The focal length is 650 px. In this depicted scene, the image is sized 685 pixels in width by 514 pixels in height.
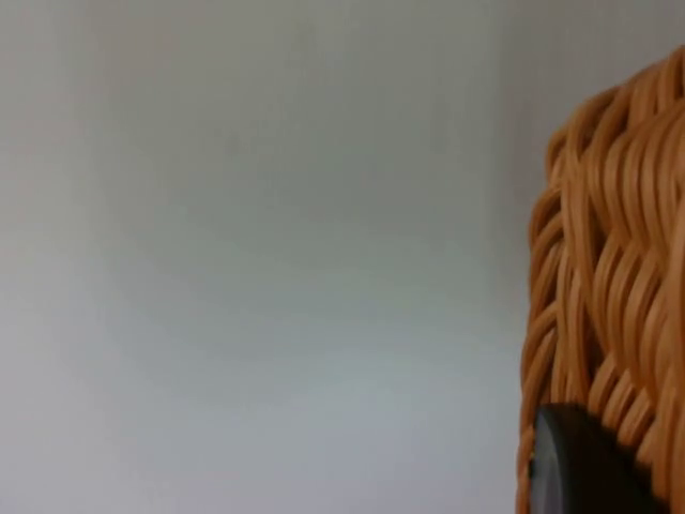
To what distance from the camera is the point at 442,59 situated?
29.6 centimetres

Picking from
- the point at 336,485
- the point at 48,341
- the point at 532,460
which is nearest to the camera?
the point at 532,460

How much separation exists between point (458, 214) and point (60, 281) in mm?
177

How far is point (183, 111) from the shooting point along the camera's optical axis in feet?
0.899

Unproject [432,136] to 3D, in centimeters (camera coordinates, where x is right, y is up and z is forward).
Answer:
(4.0, 6.1, 30.1)

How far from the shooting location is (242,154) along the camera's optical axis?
0.282m

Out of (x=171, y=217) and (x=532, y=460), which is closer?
(x=532, y=460)

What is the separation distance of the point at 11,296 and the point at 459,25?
0.731 feet

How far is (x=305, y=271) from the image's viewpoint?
0.297 meters

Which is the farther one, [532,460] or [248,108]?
[248,108]

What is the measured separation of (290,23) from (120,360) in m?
0.161

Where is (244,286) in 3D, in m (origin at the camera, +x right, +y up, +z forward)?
(-0.045, -0.008, 0.291)

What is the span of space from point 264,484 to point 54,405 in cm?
10.0

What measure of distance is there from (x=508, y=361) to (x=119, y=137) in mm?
209

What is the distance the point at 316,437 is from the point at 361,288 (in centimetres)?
7.4

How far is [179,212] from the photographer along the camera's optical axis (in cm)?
27.9

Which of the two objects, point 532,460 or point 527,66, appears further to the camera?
point 527,66

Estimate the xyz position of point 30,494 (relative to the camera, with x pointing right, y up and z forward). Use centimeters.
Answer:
(-13.5, -9.6, 28.2)

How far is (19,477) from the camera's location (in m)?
0.280

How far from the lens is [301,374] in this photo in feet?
0.997

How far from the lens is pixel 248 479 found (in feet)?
1.004

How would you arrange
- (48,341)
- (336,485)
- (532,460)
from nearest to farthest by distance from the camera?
(532,460), (48,341), (336,485)

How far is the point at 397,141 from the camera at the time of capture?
11.71 inches
